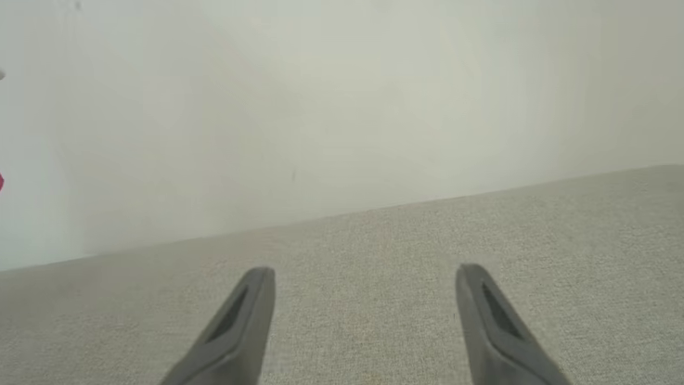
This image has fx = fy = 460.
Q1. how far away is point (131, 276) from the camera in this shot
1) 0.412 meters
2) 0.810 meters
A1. 1)

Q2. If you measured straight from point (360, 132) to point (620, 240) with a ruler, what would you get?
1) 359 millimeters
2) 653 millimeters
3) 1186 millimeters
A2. 1)

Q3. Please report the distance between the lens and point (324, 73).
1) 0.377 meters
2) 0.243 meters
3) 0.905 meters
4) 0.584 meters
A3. 4)

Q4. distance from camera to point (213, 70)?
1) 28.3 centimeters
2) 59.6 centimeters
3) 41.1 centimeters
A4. 2)

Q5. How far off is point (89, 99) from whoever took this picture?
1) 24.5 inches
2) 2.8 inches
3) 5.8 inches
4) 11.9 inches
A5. 1)

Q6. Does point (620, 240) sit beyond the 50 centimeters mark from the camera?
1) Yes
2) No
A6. 2)

